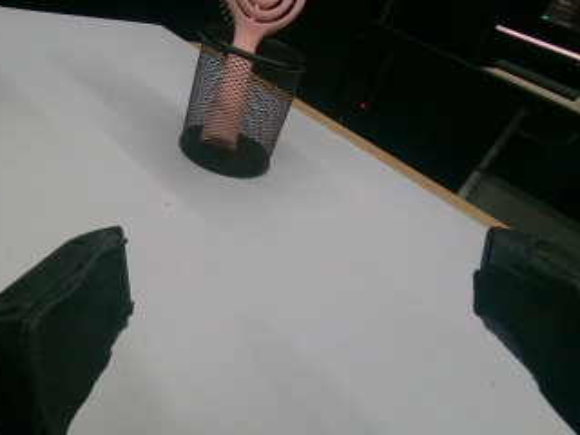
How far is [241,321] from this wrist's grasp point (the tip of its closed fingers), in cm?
10.9

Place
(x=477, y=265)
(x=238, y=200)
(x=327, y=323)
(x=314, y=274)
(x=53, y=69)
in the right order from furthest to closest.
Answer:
(x=53, y=69) → (x=477, y=265) → (x=238, y=200) → (x=314, y=274) → (x=327, y=323)

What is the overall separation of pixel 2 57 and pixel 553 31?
1.633 m

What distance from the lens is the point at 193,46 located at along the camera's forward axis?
0.613 m

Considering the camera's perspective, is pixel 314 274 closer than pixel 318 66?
Yes

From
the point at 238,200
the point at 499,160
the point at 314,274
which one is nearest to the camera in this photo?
the point at 314,274

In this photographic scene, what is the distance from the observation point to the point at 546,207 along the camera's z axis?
1.605 meters

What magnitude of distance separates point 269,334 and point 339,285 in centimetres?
7.0

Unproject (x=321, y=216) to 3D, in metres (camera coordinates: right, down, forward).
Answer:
(0.025, -0.001, 0.324)

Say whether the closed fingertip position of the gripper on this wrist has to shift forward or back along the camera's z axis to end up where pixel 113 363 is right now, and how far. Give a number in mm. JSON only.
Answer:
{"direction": "forward", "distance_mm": 51}

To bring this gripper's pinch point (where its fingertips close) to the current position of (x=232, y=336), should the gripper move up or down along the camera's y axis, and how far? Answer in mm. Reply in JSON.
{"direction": "down", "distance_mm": 53}

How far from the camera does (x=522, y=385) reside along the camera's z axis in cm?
24.2

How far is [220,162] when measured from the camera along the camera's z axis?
1.039ft

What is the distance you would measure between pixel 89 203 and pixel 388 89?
1.770 m

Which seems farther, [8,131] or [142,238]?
[8,131]

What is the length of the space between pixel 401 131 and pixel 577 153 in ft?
2.155

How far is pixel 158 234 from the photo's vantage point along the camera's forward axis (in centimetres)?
23.8

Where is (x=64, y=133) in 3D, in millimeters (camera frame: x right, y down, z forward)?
(-174, -65, 293)

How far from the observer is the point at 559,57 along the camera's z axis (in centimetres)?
139.8

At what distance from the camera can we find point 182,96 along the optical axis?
43.1 centimetres

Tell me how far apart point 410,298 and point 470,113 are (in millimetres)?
1567

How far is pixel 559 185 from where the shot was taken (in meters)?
1.616

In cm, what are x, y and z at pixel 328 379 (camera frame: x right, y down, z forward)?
(1.9, 8.0, 19.6)

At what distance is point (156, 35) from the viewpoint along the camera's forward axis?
0.594 m

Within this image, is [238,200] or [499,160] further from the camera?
[499,160]

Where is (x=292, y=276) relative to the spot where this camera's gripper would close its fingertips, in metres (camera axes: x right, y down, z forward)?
(-0.001, 0.031, 0.138)

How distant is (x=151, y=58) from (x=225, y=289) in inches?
15.69
